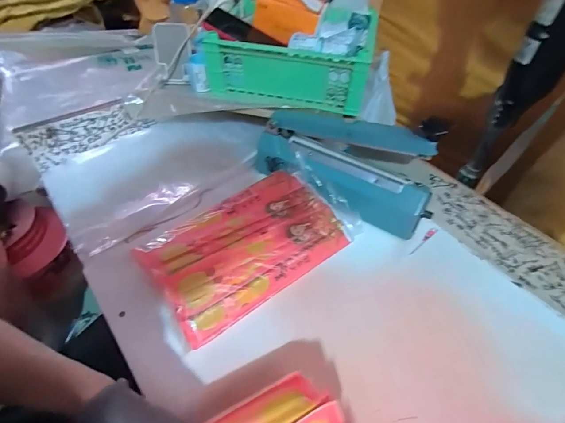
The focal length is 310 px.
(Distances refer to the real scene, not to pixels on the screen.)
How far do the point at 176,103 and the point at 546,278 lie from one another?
26.57 inches

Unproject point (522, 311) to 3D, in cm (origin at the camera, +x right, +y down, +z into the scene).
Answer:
(35.2, 14.6, 45.3)

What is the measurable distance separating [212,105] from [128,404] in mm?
480

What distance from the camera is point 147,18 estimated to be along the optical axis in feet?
4.58

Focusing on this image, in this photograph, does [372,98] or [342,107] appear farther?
[372,98]

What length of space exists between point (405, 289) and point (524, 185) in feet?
0.81

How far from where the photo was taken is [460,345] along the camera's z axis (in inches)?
16.97

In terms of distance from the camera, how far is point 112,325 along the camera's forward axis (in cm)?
40.9

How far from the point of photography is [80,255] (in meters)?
0.47

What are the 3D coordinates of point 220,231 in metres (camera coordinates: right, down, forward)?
(-0.092, 0.029, 0.456)

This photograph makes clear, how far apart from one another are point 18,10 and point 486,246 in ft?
5.95

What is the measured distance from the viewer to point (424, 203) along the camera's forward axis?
19.04 inches

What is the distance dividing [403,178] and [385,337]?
0.24 meters

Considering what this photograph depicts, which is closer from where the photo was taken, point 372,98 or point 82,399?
point 82,399

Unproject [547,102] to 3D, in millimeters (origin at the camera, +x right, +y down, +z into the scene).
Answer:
(600, -248, 701)

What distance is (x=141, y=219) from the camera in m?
0.51

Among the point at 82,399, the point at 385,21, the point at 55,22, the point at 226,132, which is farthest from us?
the point at 55,22

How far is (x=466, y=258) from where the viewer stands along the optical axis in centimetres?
50.3

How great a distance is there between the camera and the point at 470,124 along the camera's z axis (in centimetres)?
76.1

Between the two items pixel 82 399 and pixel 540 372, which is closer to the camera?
pixel 82 399

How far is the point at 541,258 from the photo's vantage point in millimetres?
432

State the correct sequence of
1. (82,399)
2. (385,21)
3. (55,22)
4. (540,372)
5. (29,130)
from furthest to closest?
(55,22) → (385,21) → (29,130) → (540,372) → (82,399)

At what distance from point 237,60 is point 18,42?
1152mm
